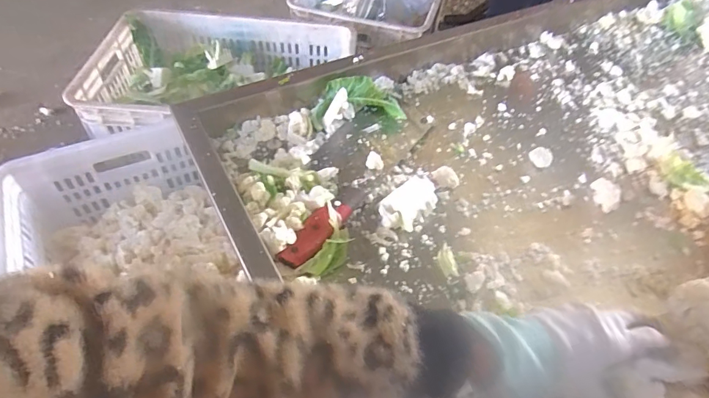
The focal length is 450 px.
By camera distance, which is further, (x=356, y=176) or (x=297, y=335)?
(x=356, y=176)

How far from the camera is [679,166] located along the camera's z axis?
0.559m

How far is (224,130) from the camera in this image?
0.586 m

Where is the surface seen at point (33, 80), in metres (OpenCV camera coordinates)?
(-0.864, -0.320, 1.205)

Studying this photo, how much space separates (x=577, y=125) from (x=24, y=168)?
84.8cm

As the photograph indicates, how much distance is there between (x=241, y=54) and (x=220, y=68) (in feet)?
0.223

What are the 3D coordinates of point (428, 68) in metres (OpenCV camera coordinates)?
(0.112, -0.199, 0.680)

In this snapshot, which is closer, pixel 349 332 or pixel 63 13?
pixel 349 332

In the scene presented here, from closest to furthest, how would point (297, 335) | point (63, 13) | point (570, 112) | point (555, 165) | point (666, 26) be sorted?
point (297, 335) → point (555, 165) → point (570, 112) → point (666, 26) → point (63, 13)

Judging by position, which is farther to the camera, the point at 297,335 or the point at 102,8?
the point at 102,8

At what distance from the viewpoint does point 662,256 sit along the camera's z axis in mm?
498

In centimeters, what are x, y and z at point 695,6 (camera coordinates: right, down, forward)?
(55.8, -31.5, 73.1)

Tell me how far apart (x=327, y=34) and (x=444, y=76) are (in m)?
0.463

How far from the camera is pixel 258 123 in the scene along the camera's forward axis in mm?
595

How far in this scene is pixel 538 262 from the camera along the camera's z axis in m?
0.490

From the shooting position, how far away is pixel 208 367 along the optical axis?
9.59 inches

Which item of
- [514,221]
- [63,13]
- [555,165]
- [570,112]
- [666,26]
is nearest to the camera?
[514,221]

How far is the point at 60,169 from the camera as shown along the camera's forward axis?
747mm

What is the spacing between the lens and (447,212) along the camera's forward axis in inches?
20.65

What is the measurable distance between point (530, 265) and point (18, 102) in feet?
4.286

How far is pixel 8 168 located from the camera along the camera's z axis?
694mm

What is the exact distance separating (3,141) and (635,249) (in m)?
1.318

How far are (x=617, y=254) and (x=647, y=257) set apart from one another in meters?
0.032
